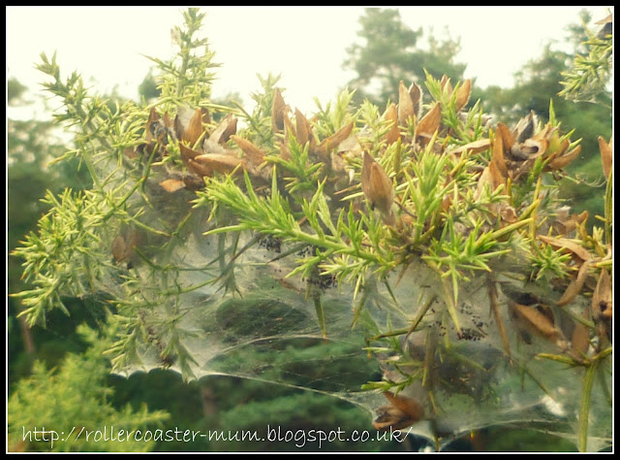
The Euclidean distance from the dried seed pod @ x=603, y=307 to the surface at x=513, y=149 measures 4 centimetres.
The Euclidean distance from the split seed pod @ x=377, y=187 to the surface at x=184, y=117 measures 6 centimetres.
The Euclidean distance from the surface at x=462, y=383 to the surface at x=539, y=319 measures 3 centimetres.
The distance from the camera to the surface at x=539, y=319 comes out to 18 centimetres.
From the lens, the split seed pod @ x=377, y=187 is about 17 centimetres away.
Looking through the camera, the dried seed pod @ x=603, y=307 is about 17 centimetres away.
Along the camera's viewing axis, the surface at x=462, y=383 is 20 centimetres out.
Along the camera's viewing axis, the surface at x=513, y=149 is 19 centimetres out.
